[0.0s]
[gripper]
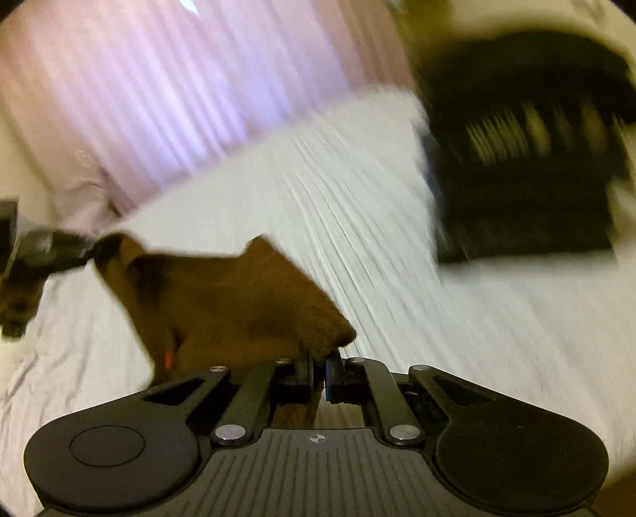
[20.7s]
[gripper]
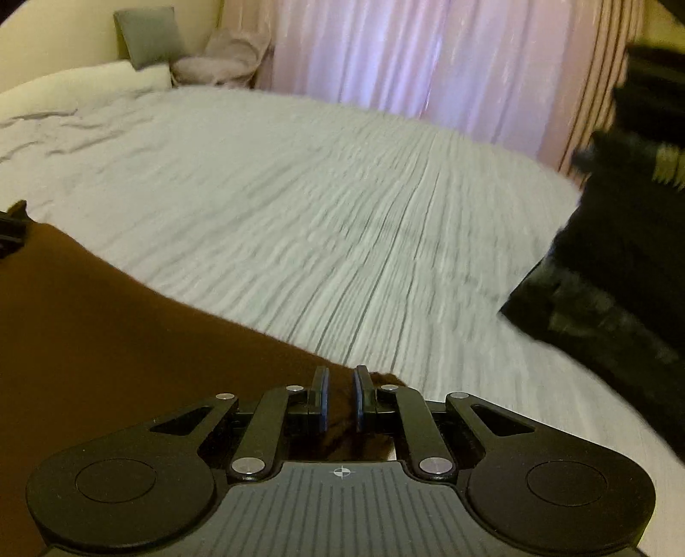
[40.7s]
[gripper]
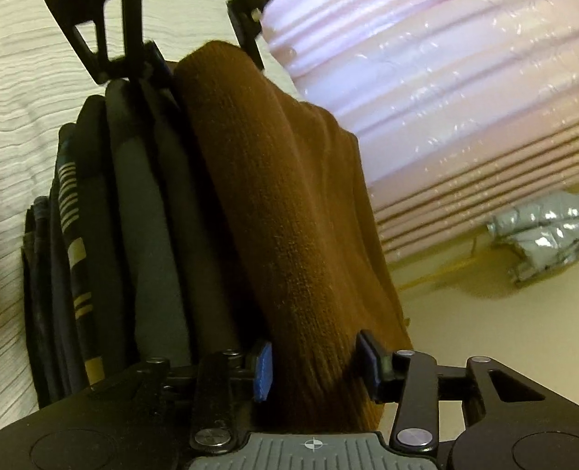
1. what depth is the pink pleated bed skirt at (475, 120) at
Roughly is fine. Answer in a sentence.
It's about 144 cm away.
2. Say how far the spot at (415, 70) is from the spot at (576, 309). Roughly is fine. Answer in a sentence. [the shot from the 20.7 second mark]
It's about 172 cm.
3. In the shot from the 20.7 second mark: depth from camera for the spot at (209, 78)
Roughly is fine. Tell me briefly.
Around 133 cm.
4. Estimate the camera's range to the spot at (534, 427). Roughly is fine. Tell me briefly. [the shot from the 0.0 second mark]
About 5 cm from the camera.
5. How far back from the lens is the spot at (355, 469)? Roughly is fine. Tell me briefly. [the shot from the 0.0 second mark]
5 cm from the camera.
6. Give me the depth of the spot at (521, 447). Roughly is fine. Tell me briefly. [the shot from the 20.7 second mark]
Looks like 6 cm.
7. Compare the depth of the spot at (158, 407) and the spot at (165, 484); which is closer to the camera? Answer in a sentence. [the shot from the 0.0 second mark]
The spot at (165, 484) is nearer the lens.
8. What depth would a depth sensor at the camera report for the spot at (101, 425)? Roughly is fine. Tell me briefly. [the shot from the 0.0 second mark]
5 cm from the camera.
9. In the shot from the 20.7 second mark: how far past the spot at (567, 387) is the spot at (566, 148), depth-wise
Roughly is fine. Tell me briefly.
Estimated 109 cm.
